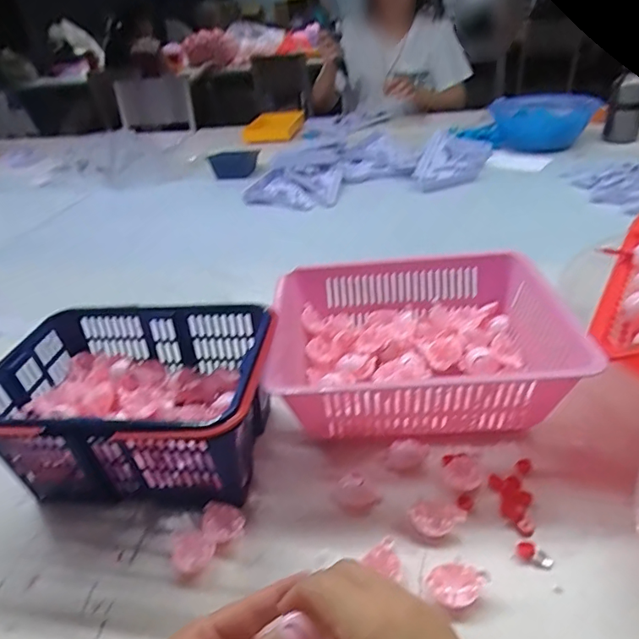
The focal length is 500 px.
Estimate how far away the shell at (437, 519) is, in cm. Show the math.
Endpoints: (409, 509), (465, 520)
True size ≈ 4.3 cm
Size in pixels = √((465 - 409)² + (520 - 509)²) = 57 px
Depth = focal length × true size / size in pixels = 500 × 4.3 / 57 = 37.7 cm
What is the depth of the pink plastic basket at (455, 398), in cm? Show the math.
Endpoints: (262, 381), (606, 357)
True size ≈ 34.1 cm
Size in pixels = √((606 - 262)² + (381 - 357)²) = 345 px
Depth = focal length × true size / size in pixels = 500 × 34.1 / 345 = 49.4 cm
